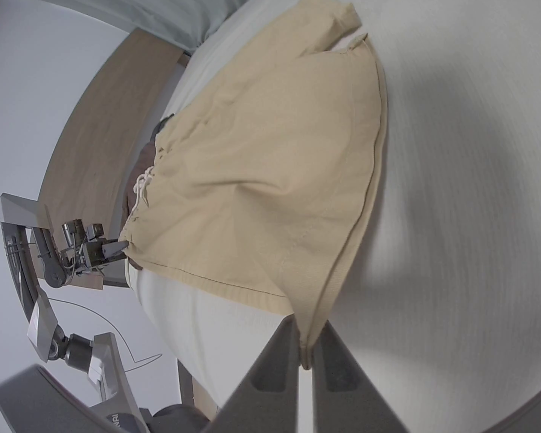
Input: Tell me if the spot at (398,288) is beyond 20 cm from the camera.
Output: No.
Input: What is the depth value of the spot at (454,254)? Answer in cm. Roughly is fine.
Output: Roughly 7 cm.
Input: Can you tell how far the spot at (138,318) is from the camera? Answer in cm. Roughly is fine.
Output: Roughly 90 cm.
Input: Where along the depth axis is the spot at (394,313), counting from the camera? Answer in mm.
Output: Roughly 81 mm.
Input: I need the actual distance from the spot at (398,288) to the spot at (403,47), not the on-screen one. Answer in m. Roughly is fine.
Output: Roughly 0.17 m.
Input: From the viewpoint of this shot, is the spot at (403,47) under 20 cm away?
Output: Yes.
